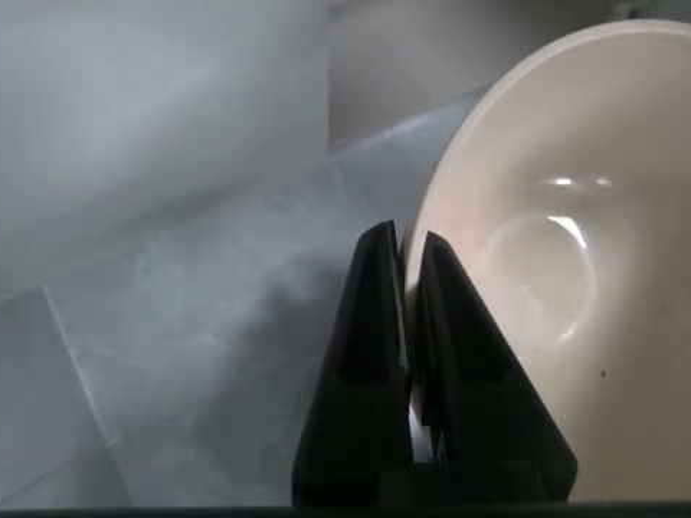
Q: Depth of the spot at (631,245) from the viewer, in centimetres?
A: ~15.9 centimetres
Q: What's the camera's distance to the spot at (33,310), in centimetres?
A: ~64.8 centimetres
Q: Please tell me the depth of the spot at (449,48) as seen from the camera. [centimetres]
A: ~59.0 centimetres
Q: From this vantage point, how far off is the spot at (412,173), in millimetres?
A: ~708 millimetres
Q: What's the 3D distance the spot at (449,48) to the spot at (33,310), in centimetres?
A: ~64.5 centimetres
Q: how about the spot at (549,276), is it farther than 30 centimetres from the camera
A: No
